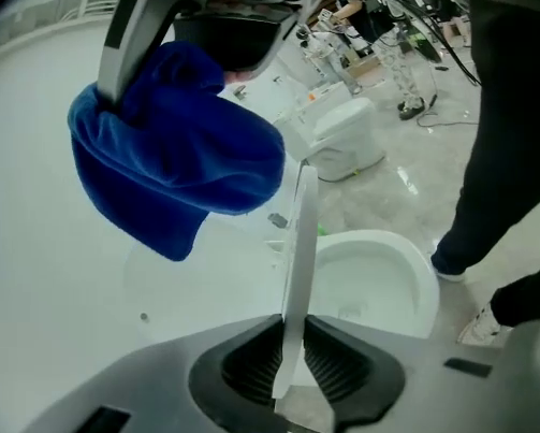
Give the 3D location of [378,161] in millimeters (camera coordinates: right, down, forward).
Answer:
(810, -443, 1061)

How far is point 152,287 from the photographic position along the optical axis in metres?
0.306

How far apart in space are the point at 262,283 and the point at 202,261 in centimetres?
18.2

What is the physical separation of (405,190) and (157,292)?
1174mm

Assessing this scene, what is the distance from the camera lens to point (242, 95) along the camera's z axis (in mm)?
1512

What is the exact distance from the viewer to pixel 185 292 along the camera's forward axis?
1.116 feet

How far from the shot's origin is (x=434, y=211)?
565 millimetres

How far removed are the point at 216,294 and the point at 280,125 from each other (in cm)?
103.5

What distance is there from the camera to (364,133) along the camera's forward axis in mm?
951

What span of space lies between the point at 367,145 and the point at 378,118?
0.838 meters

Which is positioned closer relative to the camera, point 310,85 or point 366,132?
point 366,132

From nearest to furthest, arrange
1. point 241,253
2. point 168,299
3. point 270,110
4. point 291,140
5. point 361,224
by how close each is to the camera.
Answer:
point 168,299
point 241,253
point 361,224
point 291,140
point 270,110

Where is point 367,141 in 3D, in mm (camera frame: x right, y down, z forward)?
(674, -558, 993)

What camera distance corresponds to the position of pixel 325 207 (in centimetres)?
119.7

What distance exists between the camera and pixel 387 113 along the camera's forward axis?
4.494 ft

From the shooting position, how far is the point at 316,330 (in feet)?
0.259

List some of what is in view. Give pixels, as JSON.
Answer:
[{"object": "seat", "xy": [300, 251]}]

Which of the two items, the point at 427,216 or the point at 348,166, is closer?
the point at 427,216
